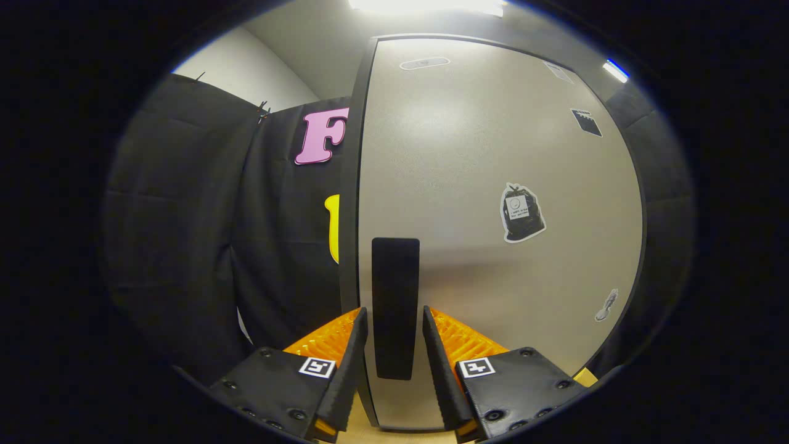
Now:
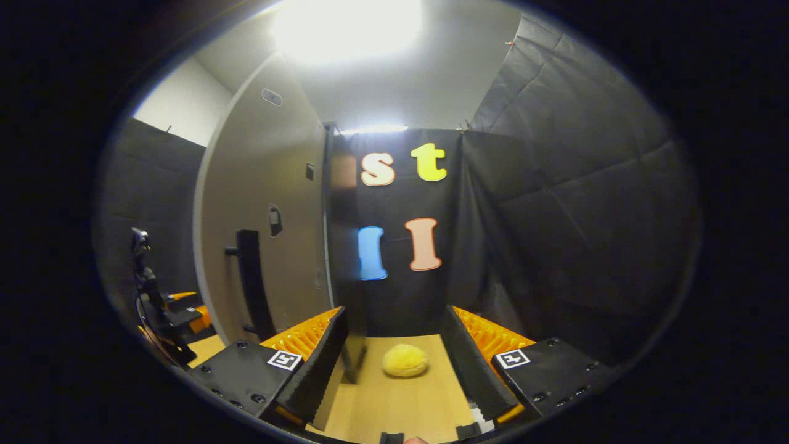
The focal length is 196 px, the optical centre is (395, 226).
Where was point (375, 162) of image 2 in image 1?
hidden
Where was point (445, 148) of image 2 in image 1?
hidden
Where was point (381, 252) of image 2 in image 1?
hidden
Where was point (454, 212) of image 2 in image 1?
hidden
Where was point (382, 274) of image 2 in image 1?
hidden
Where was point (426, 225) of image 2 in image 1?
hidden
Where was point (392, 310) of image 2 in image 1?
hidden
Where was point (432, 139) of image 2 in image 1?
hidden
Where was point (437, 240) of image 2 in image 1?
hidden
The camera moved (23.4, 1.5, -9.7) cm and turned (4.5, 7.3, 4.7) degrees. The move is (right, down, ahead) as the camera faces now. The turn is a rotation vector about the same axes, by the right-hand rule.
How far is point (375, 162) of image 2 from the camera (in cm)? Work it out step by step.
In image 1: hidden, so can't triangulate
Depth ≈ 111.1 cm
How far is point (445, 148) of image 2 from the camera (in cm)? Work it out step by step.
In image 1: hidden, so can't triangulate
Depth ≈ 116.9 cm
